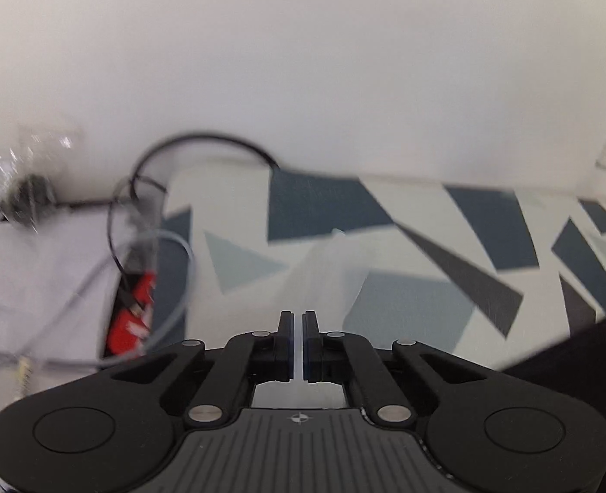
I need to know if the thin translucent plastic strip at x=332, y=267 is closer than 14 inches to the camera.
yes
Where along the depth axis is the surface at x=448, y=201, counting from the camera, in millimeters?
300 millimeters
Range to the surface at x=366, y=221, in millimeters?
269 millimeters
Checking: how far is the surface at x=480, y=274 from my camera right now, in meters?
0.240 meters
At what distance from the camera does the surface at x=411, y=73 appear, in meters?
0.238 meters
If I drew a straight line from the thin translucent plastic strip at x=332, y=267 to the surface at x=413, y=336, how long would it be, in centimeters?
7.8 centimeters
